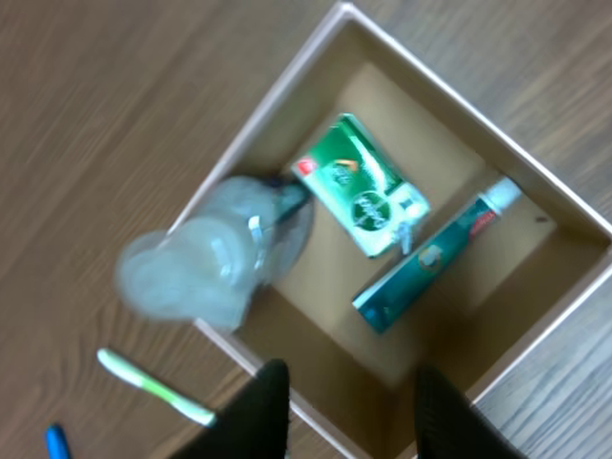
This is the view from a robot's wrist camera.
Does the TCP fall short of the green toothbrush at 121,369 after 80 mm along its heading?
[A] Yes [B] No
[A] Yes
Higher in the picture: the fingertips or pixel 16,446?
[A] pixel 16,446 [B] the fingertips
[B] the fingertips
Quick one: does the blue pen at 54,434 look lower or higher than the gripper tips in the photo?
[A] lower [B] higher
[A] lower
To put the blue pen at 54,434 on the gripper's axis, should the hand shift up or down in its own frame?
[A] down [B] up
[A] down
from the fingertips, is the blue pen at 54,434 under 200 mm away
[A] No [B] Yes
[A] No
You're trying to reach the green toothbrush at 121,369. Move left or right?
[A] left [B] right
[A] left
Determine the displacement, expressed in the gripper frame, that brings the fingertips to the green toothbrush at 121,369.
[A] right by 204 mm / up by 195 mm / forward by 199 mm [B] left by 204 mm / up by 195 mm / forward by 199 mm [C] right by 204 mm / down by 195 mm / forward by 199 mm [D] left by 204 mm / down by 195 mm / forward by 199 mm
[D] left by 204 mm / down by 195 mm / forward by 199 mm
